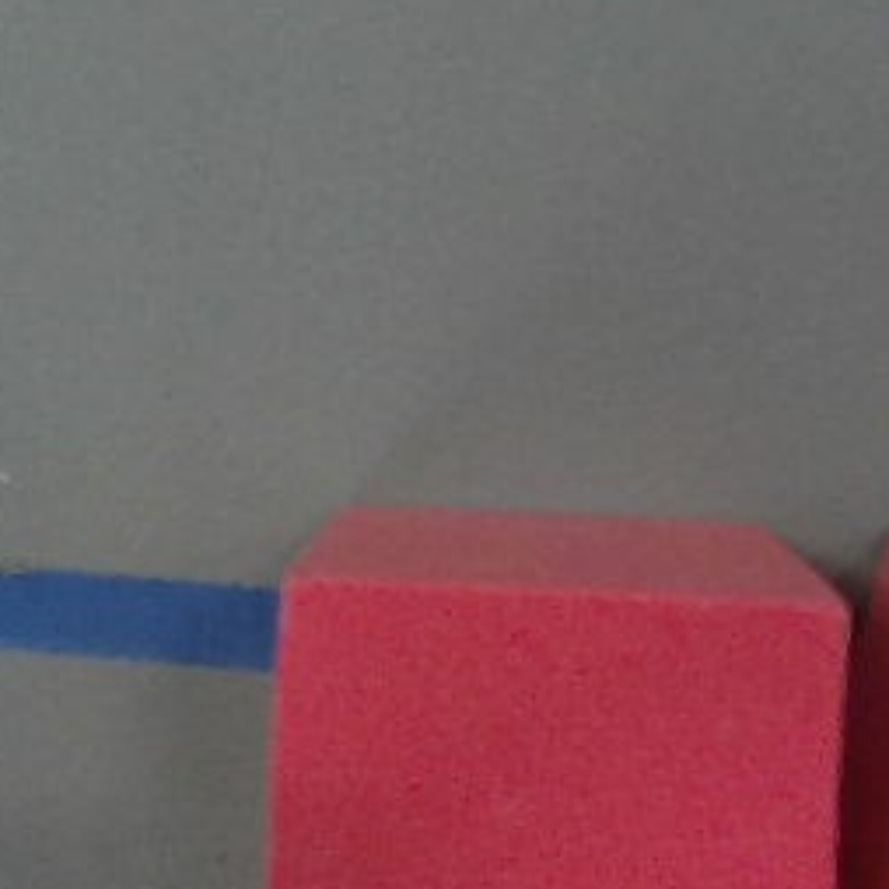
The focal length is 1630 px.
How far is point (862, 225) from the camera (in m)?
0.190
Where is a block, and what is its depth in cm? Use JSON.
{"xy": [554, 757], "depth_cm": 14.3}
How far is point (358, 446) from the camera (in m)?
0.192
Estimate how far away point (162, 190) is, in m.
0.192
